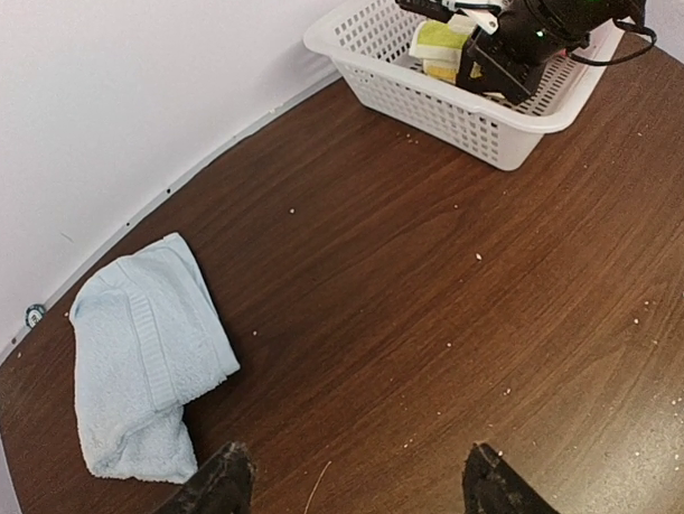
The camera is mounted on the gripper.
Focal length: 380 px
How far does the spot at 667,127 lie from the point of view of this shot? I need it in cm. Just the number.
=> 31.9
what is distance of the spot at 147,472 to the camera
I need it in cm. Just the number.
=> 25.0
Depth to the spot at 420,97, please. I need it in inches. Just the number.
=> 12.1
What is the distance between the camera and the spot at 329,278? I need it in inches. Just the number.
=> 12.6
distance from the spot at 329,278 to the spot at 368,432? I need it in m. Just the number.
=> 0.132
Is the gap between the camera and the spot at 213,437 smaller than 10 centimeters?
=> no
